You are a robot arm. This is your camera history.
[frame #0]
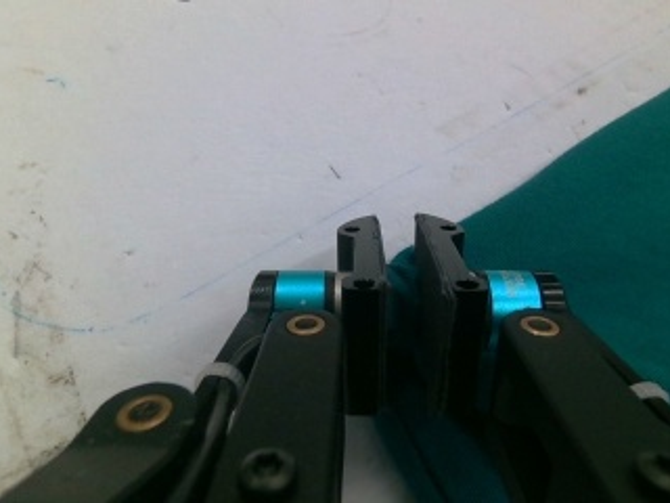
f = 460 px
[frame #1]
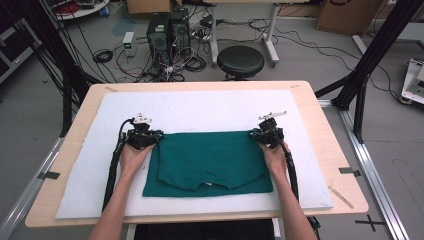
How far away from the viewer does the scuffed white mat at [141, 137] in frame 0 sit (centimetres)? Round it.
14 centimetres
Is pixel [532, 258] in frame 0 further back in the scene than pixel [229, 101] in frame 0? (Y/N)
N
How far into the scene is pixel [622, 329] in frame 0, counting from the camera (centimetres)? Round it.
10 centimetres
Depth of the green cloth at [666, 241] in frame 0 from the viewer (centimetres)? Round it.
12 centimetres
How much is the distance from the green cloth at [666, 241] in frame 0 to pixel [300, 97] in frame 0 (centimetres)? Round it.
12 centimetres
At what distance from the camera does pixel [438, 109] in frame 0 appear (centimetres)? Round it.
15 centimetres
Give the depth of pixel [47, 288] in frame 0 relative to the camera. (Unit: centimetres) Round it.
11 centimetres
